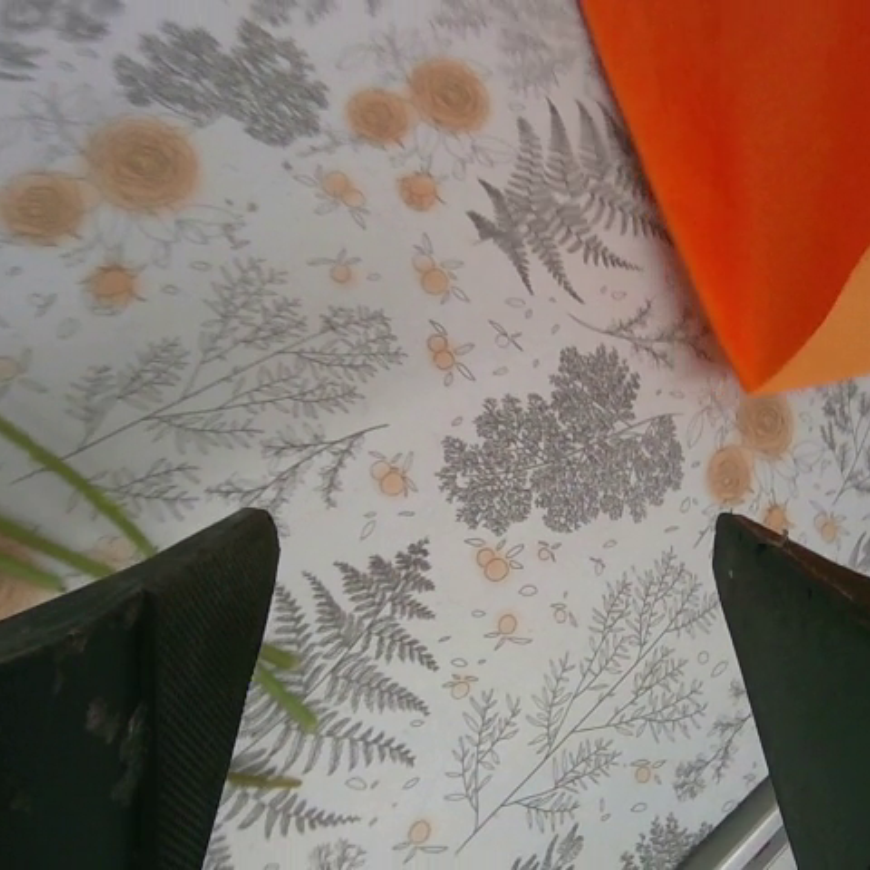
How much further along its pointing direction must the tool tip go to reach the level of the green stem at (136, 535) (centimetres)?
5.7 cm from the fingertips.
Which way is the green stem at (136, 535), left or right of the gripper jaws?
Confirmed: left.
